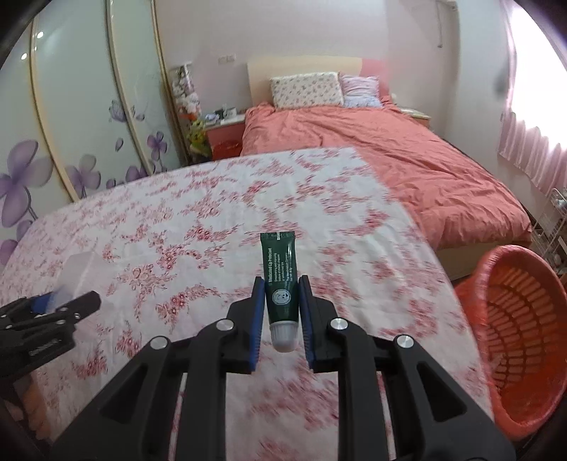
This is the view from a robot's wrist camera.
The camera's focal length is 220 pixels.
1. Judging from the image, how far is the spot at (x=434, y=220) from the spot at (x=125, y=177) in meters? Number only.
1.85
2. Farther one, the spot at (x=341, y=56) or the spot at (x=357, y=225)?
spot at (x=341, y=56)
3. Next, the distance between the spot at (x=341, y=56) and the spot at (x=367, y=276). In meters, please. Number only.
2.46
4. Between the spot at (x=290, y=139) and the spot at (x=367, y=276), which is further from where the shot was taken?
spot at (x=290, y=139)
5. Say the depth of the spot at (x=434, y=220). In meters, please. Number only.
0.58
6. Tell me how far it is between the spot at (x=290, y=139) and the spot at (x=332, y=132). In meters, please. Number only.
0.30
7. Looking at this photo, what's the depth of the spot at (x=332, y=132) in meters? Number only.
1.29
